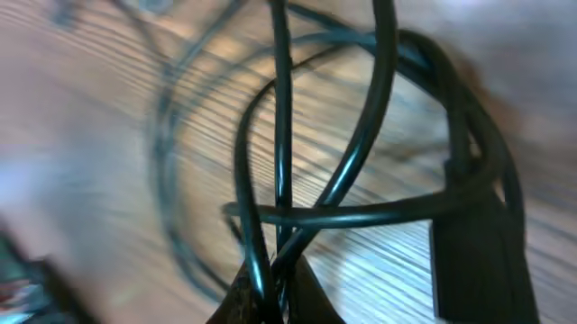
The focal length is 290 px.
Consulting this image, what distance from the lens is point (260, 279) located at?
0.069 metres

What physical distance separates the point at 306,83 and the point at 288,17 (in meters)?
0.031

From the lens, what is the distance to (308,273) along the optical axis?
0.253ft

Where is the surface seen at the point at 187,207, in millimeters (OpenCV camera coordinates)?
(-70, 34, 210)

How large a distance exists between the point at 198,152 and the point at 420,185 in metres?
0.133

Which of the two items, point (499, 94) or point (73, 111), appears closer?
point (499, 94)

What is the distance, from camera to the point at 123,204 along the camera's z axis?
0.263 m

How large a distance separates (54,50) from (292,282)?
1.072ft

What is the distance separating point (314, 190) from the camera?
147 mm

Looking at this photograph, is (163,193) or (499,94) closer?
(499,94)

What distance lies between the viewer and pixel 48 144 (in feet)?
1.098

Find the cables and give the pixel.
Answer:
(280,135)

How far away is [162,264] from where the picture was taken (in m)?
0.248

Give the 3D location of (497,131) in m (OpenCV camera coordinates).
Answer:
(0.070, -0.010, 0.096)

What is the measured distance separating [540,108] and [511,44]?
0.023 meters

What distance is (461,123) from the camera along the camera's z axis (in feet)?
0.303

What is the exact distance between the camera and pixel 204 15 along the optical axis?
16.2cm

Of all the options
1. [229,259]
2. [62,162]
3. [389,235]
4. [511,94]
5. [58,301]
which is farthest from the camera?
[58,301]
